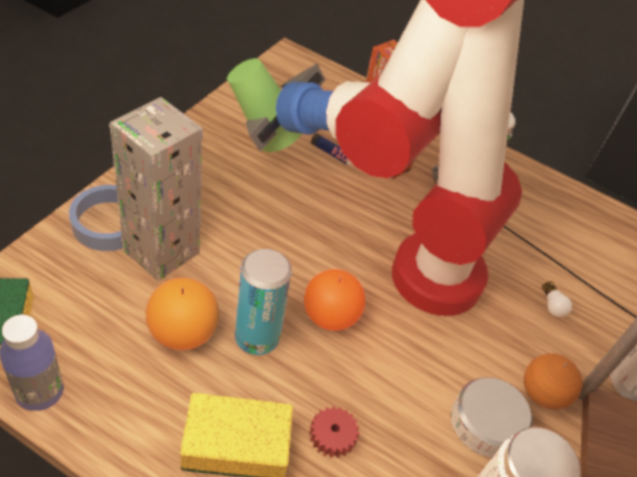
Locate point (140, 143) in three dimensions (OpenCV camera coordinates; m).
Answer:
(-0.179, -0.096, 0.719)

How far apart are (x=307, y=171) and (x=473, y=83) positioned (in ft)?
1.255

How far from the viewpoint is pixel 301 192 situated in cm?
99.9

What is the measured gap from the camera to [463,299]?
86.8 centimetres

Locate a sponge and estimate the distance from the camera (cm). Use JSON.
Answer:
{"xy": [236, 437], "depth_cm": 70.0}

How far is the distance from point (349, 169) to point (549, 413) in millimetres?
439

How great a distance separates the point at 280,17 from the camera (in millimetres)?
2602

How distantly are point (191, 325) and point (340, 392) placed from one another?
18.4 centimetres

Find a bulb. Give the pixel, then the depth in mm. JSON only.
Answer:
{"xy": [556, 300], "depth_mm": 899}

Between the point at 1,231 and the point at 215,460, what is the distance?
1.317m

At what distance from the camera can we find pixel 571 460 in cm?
63.3

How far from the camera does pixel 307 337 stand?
839 mm

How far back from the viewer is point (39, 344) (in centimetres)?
67.4

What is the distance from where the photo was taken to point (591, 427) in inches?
31.19

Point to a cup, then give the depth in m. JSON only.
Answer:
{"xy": [259, 99], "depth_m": 0.891}

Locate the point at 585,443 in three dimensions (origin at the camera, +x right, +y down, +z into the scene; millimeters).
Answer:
(297, 227, 783)

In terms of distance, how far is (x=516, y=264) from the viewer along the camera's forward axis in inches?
38.05
